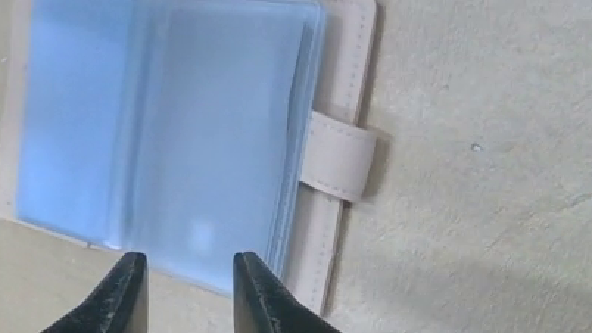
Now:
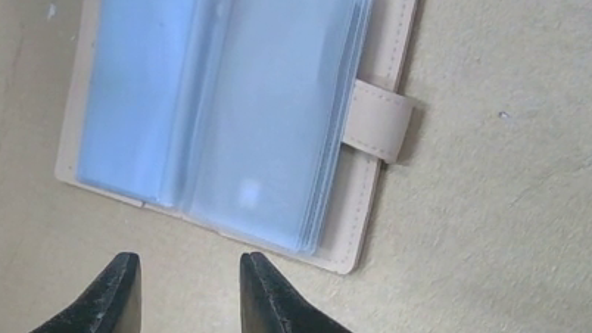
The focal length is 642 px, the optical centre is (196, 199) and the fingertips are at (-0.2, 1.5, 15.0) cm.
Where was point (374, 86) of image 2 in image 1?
[333, 118]
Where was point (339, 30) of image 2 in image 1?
[291, 56]
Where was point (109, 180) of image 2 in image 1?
[51, 219]
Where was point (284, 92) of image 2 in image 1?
[235, 124]
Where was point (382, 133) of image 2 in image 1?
[343, 171]
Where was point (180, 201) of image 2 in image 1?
[127, 243]
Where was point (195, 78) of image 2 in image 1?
[136, 108]
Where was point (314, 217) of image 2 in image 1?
[275, 260]
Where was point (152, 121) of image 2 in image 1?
[93, 155]
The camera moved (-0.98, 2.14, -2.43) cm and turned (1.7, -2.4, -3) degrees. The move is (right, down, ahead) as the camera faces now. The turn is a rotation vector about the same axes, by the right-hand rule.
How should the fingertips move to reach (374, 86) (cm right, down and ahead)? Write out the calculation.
In image 1: (333, 118)
Lens distortion: small
With the camera's turn undone = (333, 118) rotated by (-1.7, 2.4, 3) degrees = (364, 145)
Parallax in y = 145 - 86 = 59 px
Pixels from centre = 145 - 199 = -54 px
Depth = (focal length * move down - pixels from centre * move ahead) / parallax = (642 * 2.14 - (-54) * (-2.43)) / 59 = (1373.88 - 131.22) / 59 = 1242.66 / 59 = 21.1 cm
Right of the camera = (x - centre x) * depth / focal length = (374 - 196) * 21.1 / 642 = 5.9 cm
Down from the camera = (y - centre y) * depth / focal length = (86 - 199) * 21.1 / 642 = -3.7 cm
From the fingertips = (right, down, depth) - fingertips = (5.9, -3.7, 21.1) - (-0.2, 1.5, 15.0) = (6.1, -5.2, 6.1) cm
If I closed now, would that point be between the fingertips? no
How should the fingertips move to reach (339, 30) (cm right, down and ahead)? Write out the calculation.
In image 1: (291, 56)
Lens distortion: small
With the camera's turn undone = (291, 56) rotated by (-1.7, 2.4, 3) degrees = (325, 81)
Parallax in y = 81 - 30 = 51 px
Pixels from centre = 81 - 199 = -118 px
Depth = (focal length * move down - pixels from centre * move ahead) / parallax = (642 * 2.14 - (-118) * (-2.43)) / 51 = (1373.88 - 286.74) / 51 = 1087.14 / 51 = 21.3 cm
Right of the camera = (x - centre x) * depth / focal length = (339 - 196) * 21.3 / 642 = 4.7 cm
Down from the camera = (y - centre y) * depth / focal length = (30 - 199) * 21.3 / 642 = -5.6 cm
From the fingertips = (right, down, depth) - fingertips = (4.7, -5.6, 21.3) - (-0.2, 1.5, 15.0) = (4.9, -7.1, 6.3) cm
If I closed now, would that point be between the fingertips? no
